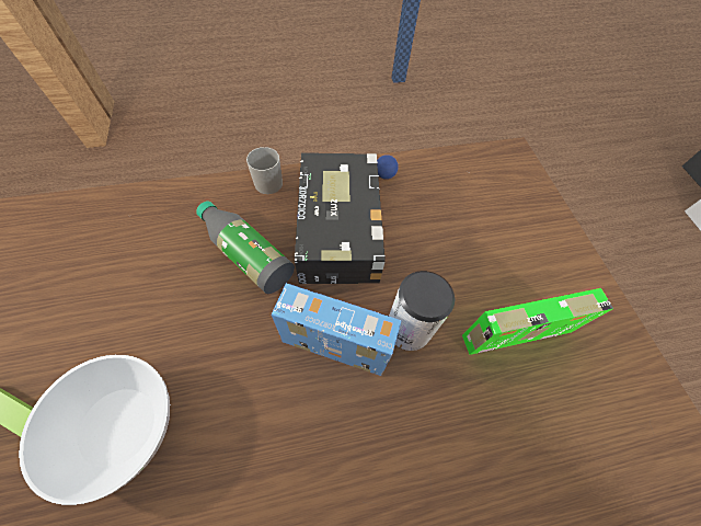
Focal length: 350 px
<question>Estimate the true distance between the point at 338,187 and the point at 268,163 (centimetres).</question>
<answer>16.6 cm</answer>
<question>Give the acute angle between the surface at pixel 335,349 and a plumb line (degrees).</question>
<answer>0 deg</answer>
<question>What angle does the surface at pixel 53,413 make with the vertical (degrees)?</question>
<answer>31 deg</answer>
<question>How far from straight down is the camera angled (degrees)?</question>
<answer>30 deg</answer>
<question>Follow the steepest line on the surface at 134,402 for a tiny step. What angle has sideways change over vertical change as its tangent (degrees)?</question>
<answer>90 deg</answer>
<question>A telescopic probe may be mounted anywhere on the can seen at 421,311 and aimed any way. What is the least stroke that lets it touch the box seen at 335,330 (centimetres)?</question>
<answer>0.7 cm</answer>
